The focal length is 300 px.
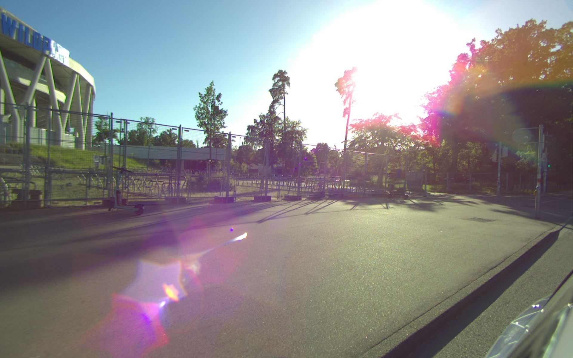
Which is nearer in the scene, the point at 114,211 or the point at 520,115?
the point at 114,211

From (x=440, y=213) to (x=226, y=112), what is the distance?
1302 centimetres

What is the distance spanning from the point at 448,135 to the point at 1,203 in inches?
1683

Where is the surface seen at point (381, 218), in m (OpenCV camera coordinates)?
(2.87, 1.21, 8.63)

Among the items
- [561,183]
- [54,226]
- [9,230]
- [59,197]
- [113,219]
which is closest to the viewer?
[9,230]

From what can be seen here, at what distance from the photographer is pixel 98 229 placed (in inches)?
229

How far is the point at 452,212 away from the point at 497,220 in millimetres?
1758

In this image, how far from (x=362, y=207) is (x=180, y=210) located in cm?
654

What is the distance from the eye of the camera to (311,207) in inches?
427

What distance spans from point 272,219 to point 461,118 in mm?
32328

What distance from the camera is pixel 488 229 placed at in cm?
764

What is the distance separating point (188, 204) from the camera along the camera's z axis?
1040cm

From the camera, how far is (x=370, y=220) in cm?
821

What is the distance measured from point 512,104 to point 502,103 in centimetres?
95

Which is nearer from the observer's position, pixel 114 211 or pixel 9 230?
pixel 9 230

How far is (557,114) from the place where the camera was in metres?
27.1

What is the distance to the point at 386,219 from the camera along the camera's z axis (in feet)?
28.4

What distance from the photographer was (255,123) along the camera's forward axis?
7211cm

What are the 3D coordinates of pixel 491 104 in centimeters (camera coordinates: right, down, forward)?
(1963, -645, 2787)

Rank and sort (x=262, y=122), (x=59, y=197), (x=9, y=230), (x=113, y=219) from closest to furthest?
(x=9, y=230) < (x=113, y=219) < (x=59, y=197) < (x=262, y=122)

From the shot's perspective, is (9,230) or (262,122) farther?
(262,122)

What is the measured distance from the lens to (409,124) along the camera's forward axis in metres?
41.3

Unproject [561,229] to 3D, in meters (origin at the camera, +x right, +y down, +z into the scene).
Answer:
(8.20, 1.53, 8.70)
